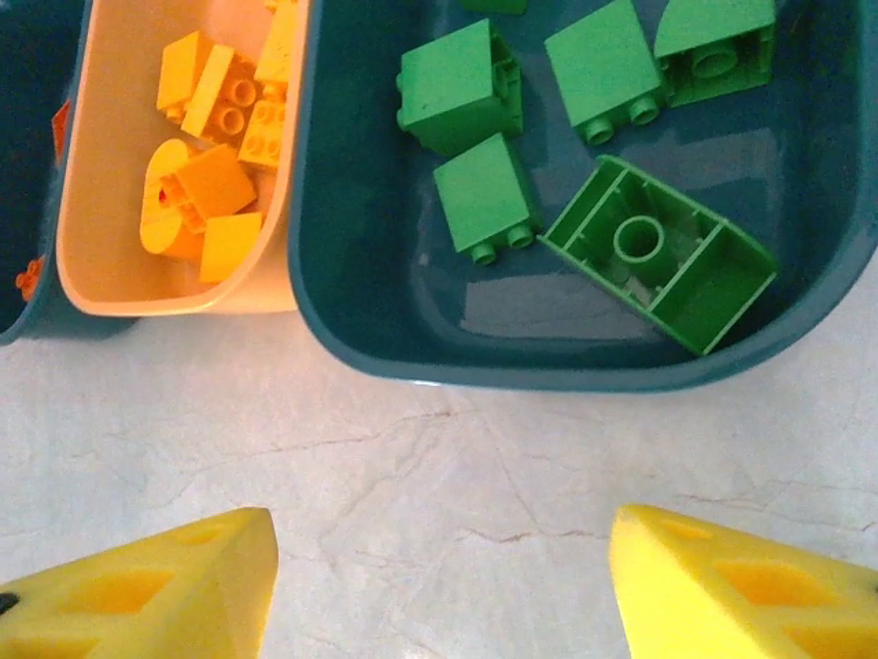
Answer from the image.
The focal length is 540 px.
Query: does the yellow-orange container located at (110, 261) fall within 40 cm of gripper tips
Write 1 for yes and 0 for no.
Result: 1
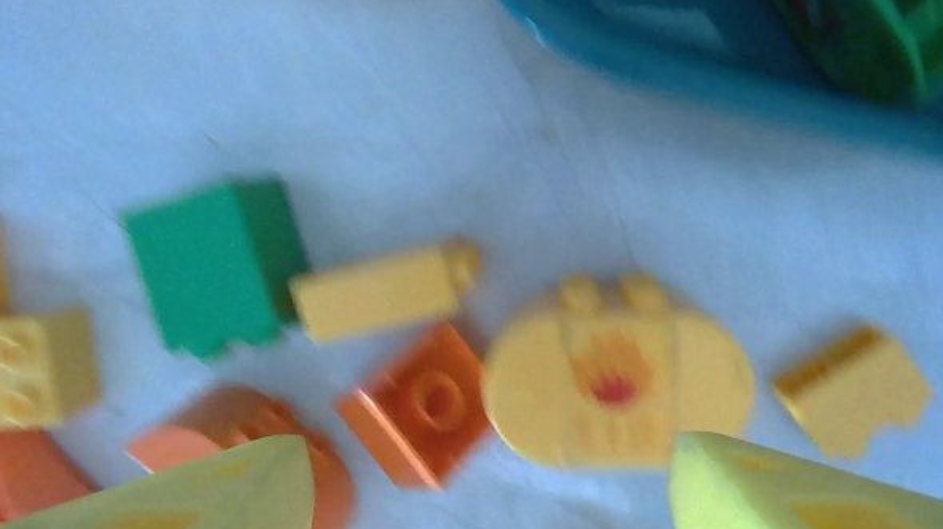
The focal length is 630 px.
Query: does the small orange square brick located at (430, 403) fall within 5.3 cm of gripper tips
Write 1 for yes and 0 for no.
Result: 0
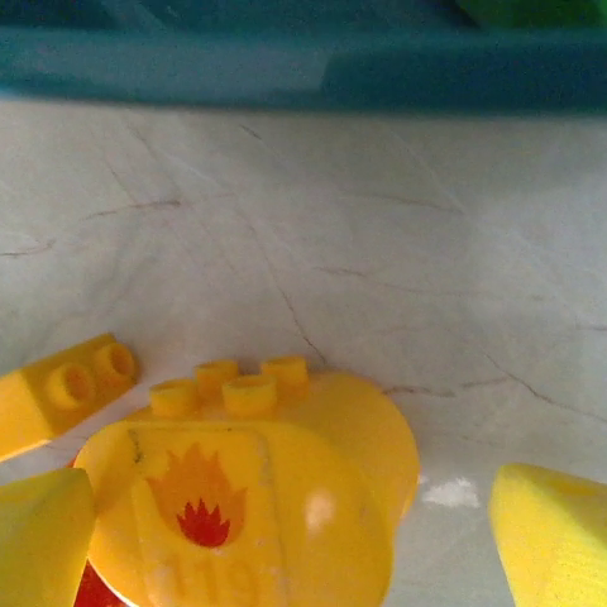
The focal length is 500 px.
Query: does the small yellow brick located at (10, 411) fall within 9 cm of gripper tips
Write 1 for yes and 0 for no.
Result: 1
